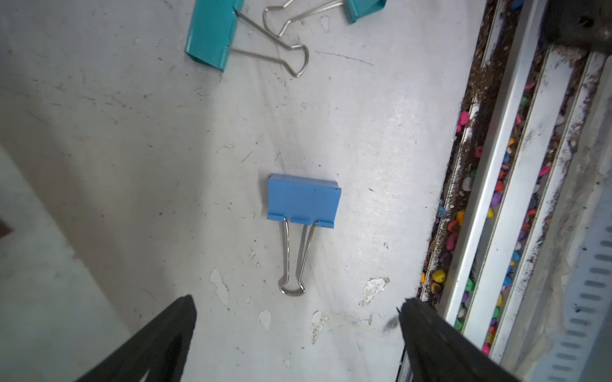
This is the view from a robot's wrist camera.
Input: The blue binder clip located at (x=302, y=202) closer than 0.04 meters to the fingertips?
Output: No
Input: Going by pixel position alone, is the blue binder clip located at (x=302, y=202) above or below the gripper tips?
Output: Above
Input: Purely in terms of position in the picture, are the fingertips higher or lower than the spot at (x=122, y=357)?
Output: Higher
